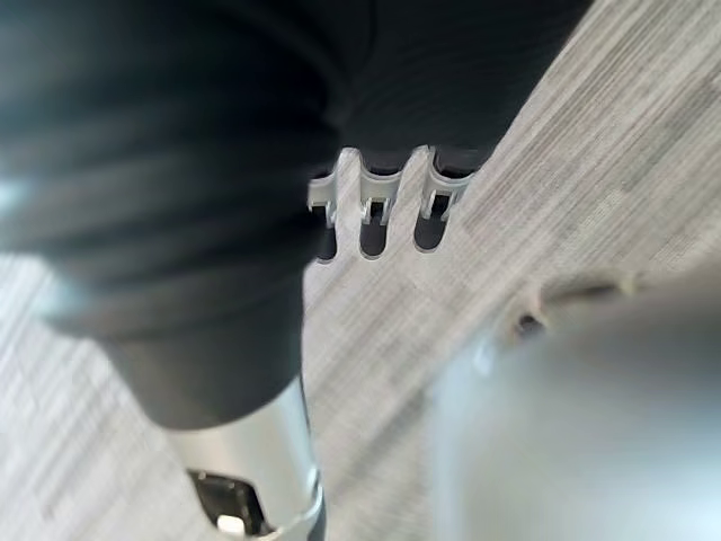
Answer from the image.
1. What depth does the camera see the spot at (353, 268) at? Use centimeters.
It's roughly 67.4 cm from the lens.
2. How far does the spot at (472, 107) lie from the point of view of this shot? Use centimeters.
7.3 cm, roughly.
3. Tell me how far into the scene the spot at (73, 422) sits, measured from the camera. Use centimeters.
95.5 cm, roughly.
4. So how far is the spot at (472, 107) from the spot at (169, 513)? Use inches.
I'd say 40.3 in.
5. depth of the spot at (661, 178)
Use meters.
It's roughly 0.490 m from the lens.
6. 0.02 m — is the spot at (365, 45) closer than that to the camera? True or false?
false
